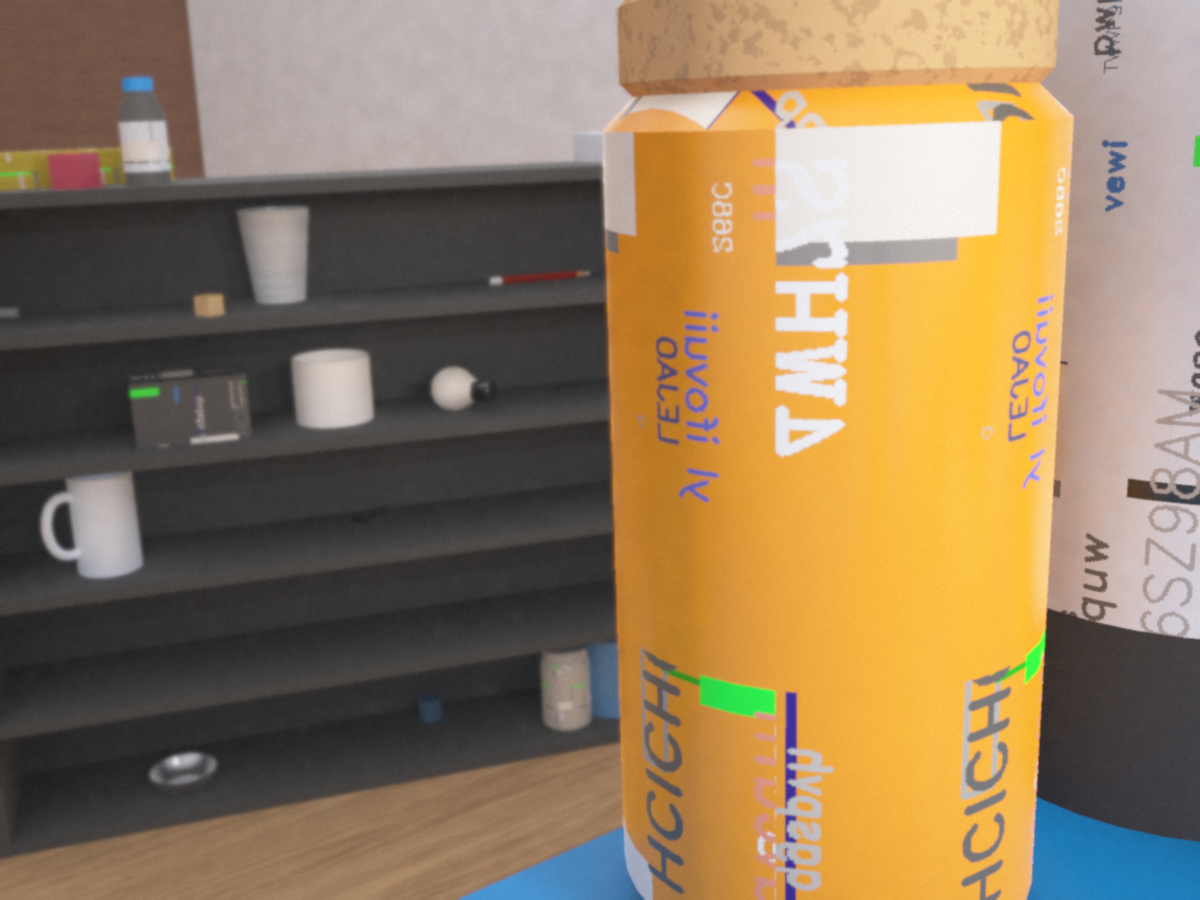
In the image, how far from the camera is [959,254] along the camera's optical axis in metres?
0.175

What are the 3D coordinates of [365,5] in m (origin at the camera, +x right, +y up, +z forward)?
(-0.665, 1.260, 3.723)

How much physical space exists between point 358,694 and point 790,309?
1678mm

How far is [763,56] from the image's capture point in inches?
6.79

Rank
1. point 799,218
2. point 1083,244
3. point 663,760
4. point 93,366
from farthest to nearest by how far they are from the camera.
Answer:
1. point 93,366
2. point 1083,244
3. point 663,760
4. point 799,218

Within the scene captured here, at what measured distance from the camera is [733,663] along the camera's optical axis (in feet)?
0.633

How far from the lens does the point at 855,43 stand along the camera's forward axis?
0.555ft

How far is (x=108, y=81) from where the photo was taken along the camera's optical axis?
375.3 centimetres

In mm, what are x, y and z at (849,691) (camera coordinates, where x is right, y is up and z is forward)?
(36, -35, 189)

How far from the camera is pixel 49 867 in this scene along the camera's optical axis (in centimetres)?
147.4

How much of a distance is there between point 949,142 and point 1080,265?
0.073 metres

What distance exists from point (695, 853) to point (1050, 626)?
8.9 centimetres

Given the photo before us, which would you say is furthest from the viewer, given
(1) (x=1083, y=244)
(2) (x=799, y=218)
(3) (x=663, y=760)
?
(1) (x=1083, y=244)

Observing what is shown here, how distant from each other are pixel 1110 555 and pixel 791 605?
0.273 ft

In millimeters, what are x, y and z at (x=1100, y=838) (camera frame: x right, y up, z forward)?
(93, -72, 245)

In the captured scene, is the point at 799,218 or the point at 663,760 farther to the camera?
the point at 663,760

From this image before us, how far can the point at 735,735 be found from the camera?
0.642ft

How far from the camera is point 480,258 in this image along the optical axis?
1698mm

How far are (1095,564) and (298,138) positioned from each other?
3.942 metres

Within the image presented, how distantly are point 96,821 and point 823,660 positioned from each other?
154.2 cm

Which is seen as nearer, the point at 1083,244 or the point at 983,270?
the point at 983,270

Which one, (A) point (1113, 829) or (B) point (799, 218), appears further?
(A) point (1113, 829)

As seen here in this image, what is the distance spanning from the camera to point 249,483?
1.667 metres
